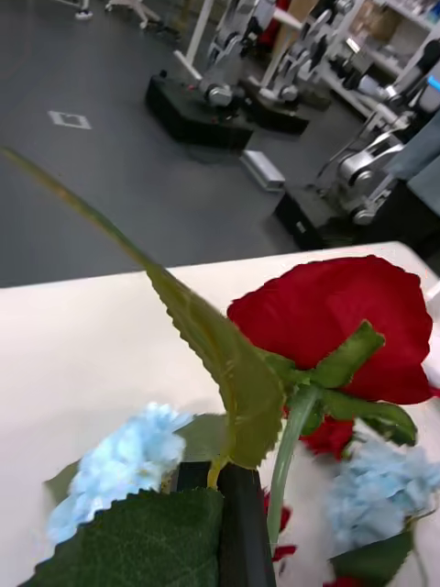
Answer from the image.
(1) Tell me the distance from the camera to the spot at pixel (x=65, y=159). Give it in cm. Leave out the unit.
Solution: 192.0
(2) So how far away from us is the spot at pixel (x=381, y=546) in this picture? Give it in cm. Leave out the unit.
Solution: 36.6
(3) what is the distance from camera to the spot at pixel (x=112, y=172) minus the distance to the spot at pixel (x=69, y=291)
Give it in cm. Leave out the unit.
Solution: 155.4
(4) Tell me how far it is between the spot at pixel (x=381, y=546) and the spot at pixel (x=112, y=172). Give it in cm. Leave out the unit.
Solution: 205.8
